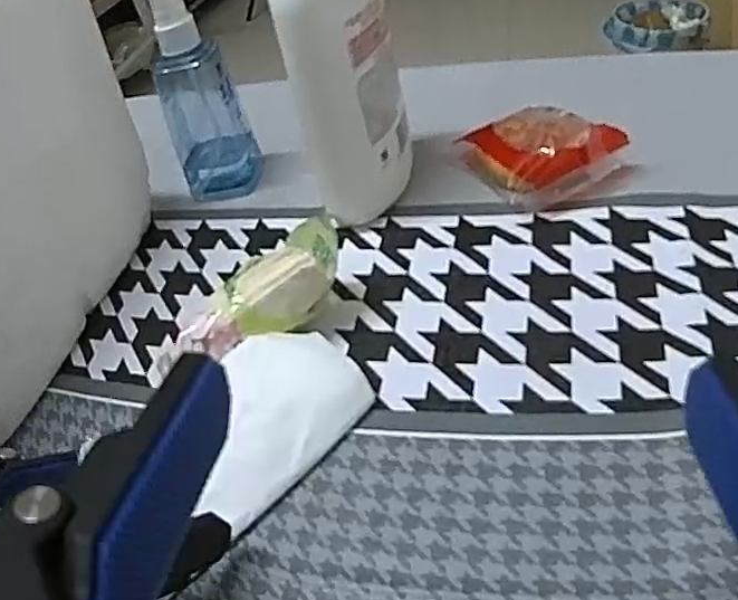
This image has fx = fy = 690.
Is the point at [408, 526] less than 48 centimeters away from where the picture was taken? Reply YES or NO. YES
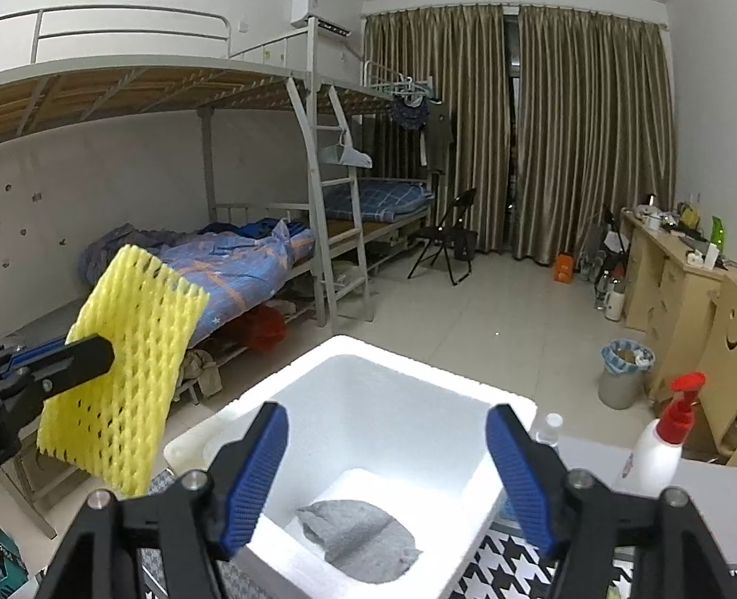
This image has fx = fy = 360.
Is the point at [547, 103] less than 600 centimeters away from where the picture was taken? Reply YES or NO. YES
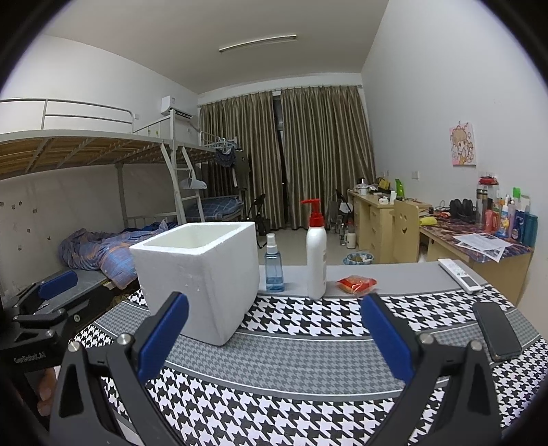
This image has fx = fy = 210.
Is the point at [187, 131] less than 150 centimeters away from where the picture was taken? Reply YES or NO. NO
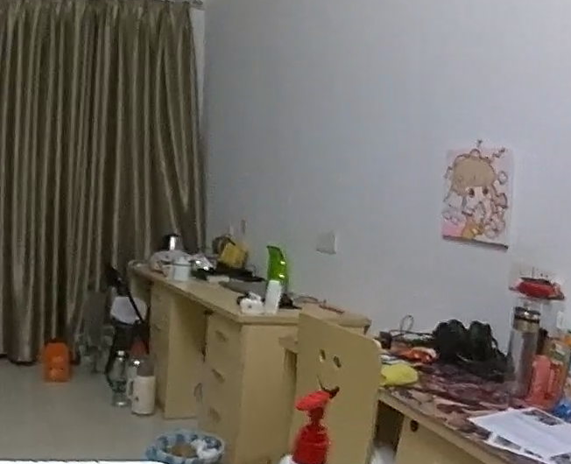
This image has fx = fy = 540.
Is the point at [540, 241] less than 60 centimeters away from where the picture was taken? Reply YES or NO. NO
